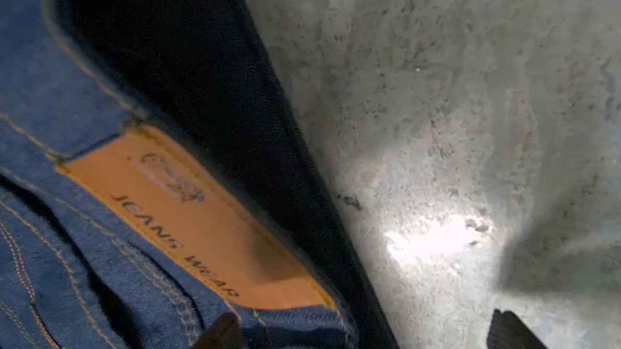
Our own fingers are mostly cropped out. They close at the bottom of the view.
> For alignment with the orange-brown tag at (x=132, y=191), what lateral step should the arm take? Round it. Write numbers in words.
six centimetres to the left
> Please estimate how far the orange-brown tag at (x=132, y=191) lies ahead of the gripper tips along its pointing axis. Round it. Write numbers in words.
one centimetre
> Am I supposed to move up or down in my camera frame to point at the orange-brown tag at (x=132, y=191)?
up
